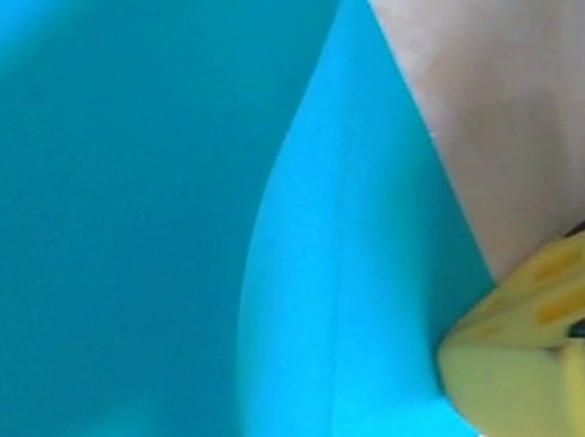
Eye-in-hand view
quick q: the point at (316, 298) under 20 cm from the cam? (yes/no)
Yes
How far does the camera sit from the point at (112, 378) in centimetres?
12.2 cm
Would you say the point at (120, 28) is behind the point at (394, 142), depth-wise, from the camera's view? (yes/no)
No
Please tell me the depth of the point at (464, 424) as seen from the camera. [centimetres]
16.4 cm
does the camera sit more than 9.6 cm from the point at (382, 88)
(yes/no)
Yes
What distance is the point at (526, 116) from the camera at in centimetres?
16.8 cm
